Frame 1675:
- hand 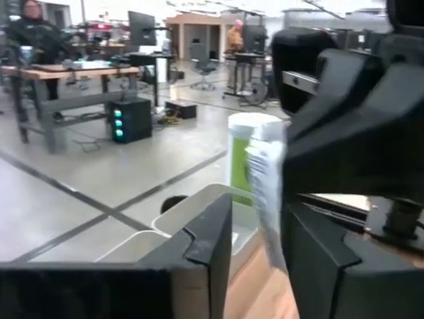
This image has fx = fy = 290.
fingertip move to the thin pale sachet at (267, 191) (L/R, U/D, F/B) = right: 0.4 cm; up: 0.6 cm; forward: 0.6 cm
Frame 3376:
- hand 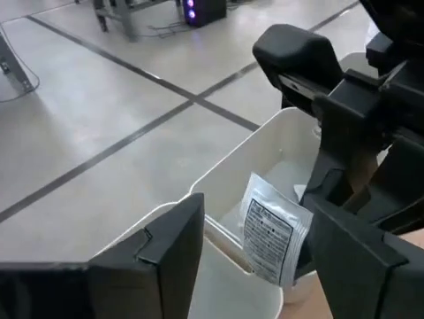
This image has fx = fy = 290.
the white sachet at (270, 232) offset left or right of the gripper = right: 0.4 cm
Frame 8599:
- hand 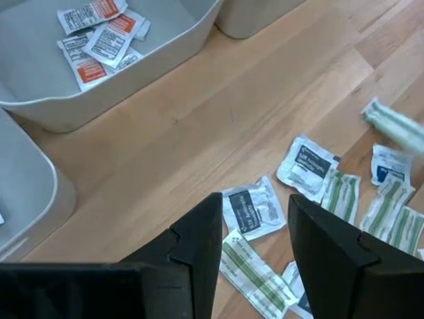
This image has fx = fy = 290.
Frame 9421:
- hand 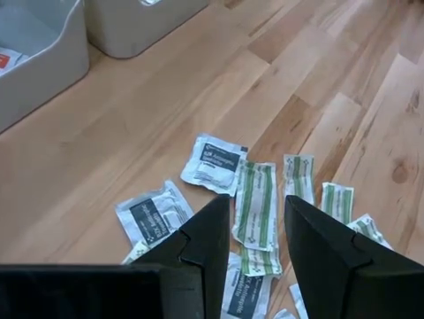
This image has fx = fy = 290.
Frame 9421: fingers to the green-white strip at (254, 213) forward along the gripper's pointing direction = 13.3 cm
